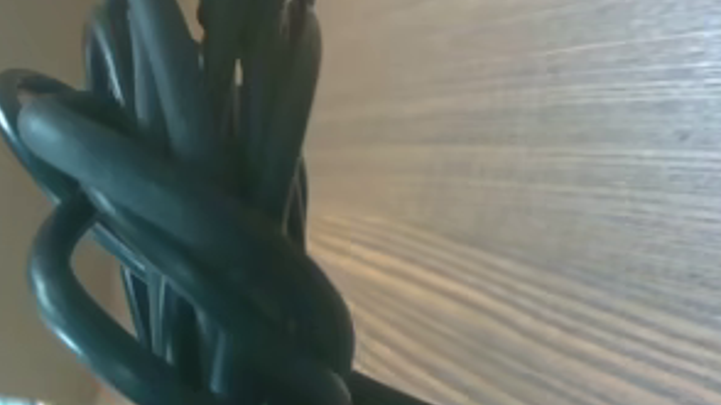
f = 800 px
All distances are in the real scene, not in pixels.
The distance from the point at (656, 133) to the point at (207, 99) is 7.7 inches.
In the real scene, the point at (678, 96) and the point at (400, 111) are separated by 5.9 inches, point to point.
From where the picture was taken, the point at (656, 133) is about 9.8 inches away.
